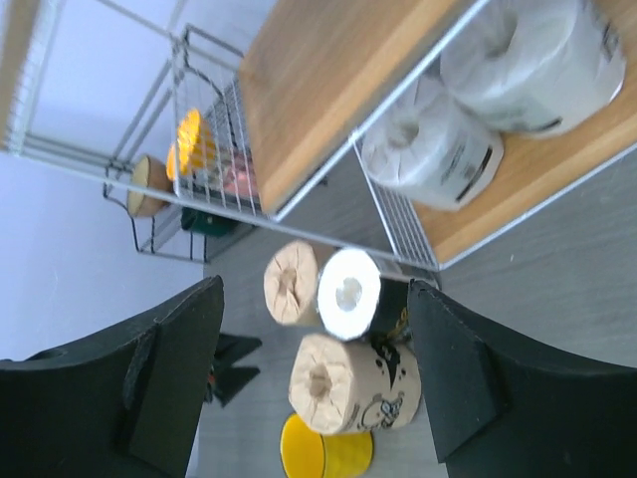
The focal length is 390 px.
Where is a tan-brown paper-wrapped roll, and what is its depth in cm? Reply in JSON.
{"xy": [352, 387], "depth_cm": 37.8}
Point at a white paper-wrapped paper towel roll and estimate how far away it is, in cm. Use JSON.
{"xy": [535, 65], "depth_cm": 27.7}
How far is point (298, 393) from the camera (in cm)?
43.4
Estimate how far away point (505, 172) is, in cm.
40.0
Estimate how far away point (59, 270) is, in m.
0.795
